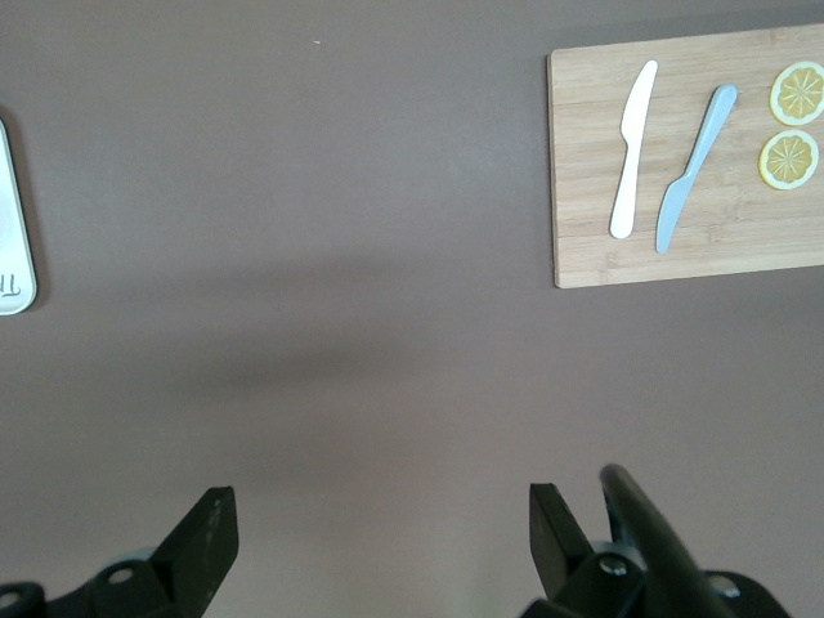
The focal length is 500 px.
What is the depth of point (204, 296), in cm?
54.2
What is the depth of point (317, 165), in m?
0.514
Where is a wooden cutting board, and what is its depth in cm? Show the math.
Pixel: (739, 224)
Edges: (679, 39), (700, 275)
Size in pixels = sqrt((700 - 679)^2 + (275 - 39)^2) = 237 px
Physical size ≈ 23.7 cm
Depth = focal length * physical size / size in pixels = 500 * 23.7 / 237 = 50.0 cm
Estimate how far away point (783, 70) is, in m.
0.489
